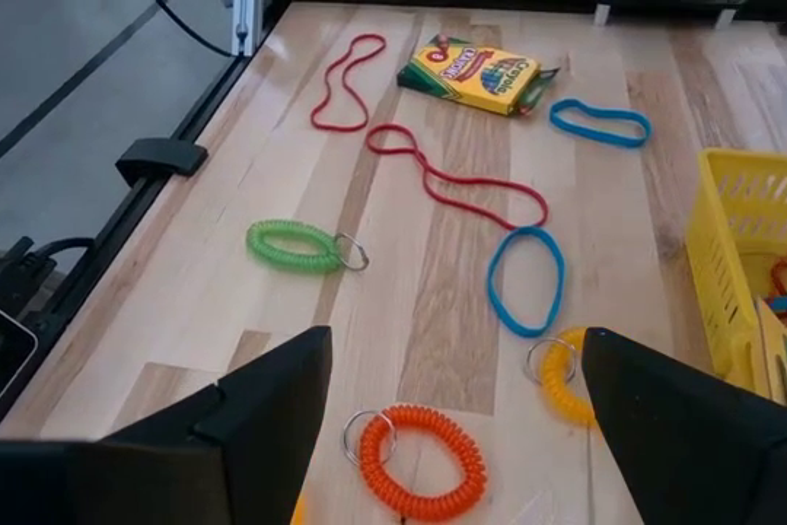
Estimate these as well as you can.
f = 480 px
**Question:** fingertips to the orange coil at x=420, y=503, forward component along the approach axis only, in meters? A rough figure will do.
**Answer:** About 0.05 metres, forward only.

**Question:** how far forward along the approach axis is the yellow-and-green crayon box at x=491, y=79 relative to the finger tips
Measure in meters. A rough figure will do.
**Answer:** Close to 0.30 metres.

**Question:** Looking at the image, how far left or right of the fingertips is the yellow coil at x=573, y=407, in meters? A rough figure will do.
**Answer:** Close to 0.06 metres right.

**Question:** How far is the green coil at x=314, y=263 beyond where the jaws currently end, along the gripper axis, in meters? A rough figure will do.
**Answer:** About 0.16 metres along the axis.

**Question:** Relative to the hand, does the yellow-and-green crayon box fall on the left or right?
**Answer:** Right, I think.

**Question:** Along the gripper frame's vertical axis, how far is the orange coil at x=420, y=503 from where the gripper points, in meters? A rough figure will do.
**Answer:** Looks like 0.10 metres down.

**Question:** What's the along-axis gap between the gripper tips and the yellow coil at x=573, y=407, in meters? A rough figure will do.
**Answer:** Around 0.08 metres to go.

**Question:** Is the gripper to the left of the green coil at x=314, y=263 in the image?
**Answer:** No.

